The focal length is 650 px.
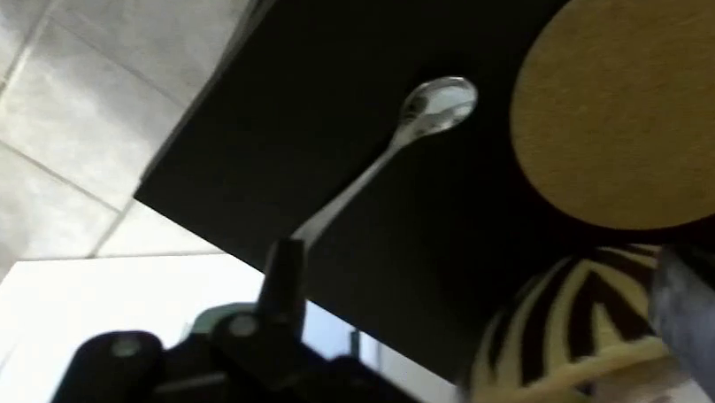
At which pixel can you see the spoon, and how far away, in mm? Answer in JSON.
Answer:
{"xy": [404, 134], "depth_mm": 395}

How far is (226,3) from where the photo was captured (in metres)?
1.106

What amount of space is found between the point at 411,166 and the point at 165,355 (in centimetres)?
32.0

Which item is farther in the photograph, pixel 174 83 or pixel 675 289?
pixel 174 83

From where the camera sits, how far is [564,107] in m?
0.385

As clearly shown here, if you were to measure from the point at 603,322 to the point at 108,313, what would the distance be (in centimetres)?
111.3

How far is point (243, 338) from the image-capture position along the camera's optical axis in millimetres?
112

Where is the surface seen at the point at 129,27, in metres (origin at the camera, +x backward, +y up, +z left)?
(-1.131, 0.305, 0.398)

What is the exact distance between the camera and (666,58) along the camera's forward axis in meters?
0.365

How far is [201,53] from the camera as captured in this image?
3.805ft

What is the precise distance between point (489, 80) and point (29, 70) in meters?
1.064

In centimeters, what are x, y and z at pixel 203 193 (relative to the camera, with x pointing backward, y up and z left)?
(-43.4, 0.5, 10.3)

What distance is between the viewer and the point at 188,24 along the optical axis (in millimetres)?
1128

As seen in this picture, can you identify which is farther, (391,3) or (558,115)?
(558,115)

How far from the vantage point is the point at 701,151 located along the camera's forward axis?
399 millimetres

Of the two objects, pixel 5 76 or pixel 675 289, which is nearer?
pixel 675 289

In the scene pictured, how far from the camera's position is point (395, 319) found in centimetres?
50.0

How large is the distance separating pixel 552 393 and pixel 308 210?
7.78 inches
